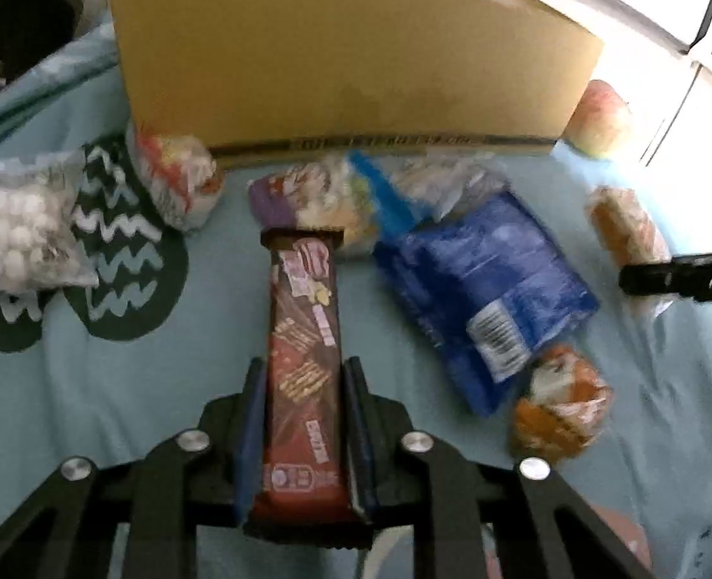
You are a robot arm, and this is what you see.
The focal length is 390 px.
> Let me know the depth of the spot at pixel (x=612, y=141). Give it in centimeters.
28.4
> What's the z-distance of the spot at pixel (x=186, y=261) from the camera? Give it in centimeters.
17.7
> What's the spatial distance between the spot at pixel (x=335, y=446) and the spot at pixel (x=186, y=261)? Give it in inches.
4.8
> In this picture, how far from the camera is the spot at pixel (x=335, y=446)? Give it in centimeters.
10.1
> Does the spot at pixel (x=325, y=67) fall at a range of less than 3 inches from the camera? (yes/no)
No
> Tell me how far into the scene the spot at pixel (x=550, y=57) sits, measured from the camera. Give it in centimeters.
21.0
